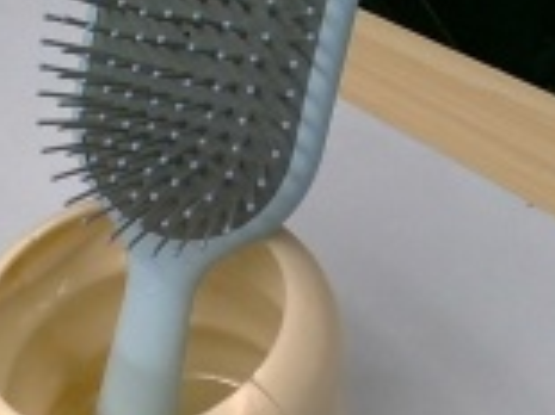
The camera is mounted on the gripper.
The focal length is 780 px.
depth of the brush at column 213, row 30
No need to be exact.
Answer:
around 19 cm
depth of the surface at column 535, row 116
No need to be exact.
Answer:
around 41 cm
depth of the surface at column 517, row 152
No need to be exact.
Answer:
around 39 cm
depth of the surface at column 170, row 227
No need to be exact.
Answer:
around 20 cm
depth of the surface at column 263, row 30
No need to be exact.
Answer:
around 19 cm
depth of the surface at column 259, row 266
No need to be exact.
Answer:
around 21 cm
